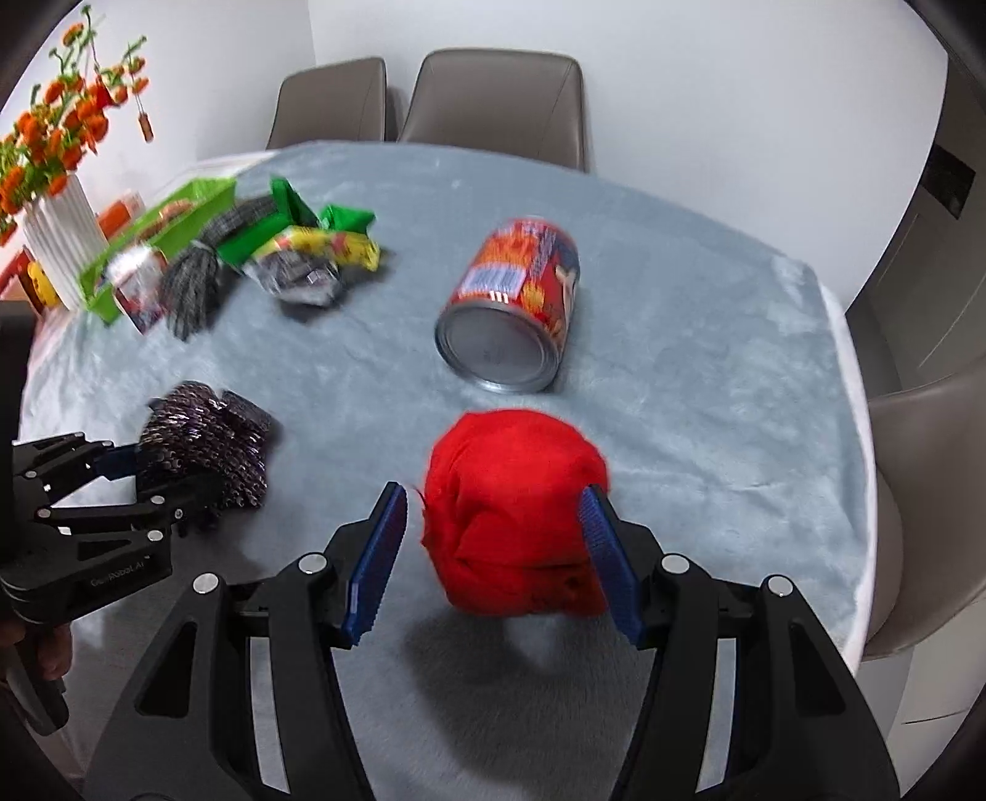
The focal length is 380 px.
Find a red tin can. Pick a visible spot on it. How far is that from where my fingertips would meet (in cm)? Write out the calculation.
Where the fingertips would meet: pixel (495, 501), depth ≈ 12.9 cm
Red tin can: pixel (512, 309), depth ≈ 16.2 cm
Forward = object depth − fingertip depth = 16.2 − 12.9 = 3.3 cm
Right of the fingertips ≈ 0.8 cm
Down from the fingertips ≈ -7.5 cm
Distance = √(forward² + right² + down²) = √(3.3² + 0.8² + (-7.5)²) = 8.2 cm
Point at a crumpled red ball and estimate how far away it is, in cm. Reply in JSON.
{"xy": [512, 512], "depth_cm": 10.9}
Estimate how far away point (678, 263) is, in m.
0.28
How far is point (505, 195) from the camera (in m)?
0.33
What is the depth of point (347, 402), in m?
0.20
